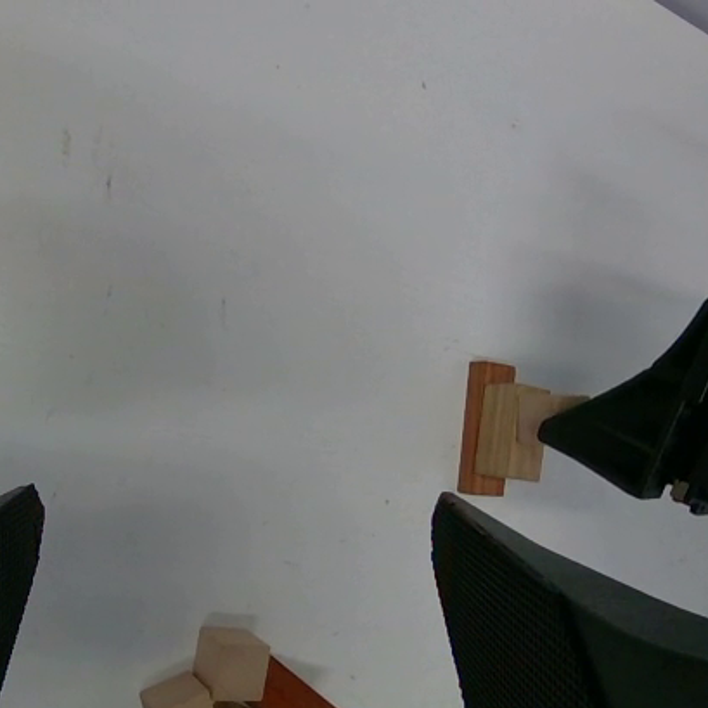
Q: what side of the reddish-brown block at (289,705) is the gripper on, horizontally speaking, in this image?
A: left
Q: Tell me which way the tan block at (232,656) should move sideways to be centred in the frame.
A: right
